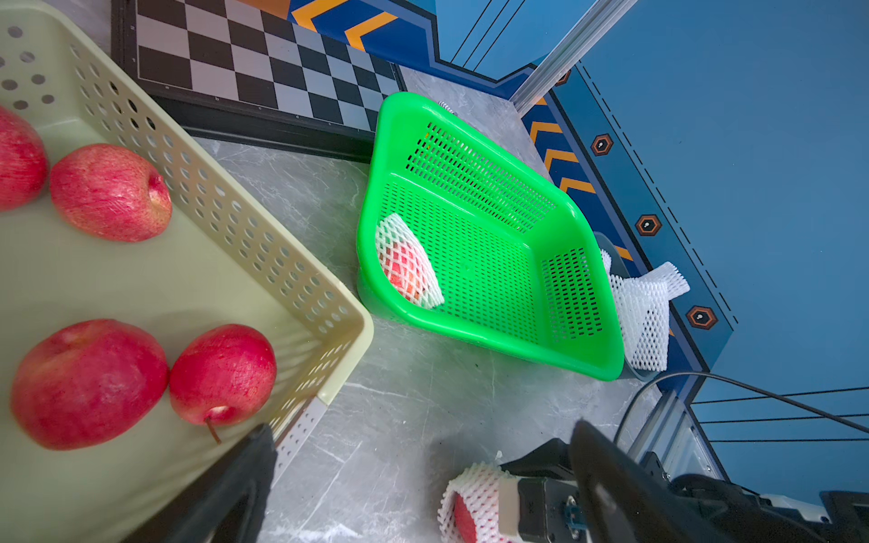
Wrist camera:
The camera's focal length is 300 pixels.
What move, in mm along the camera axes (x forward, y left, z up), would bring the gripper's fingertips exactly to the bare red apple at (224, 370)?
(90, 122, -9)

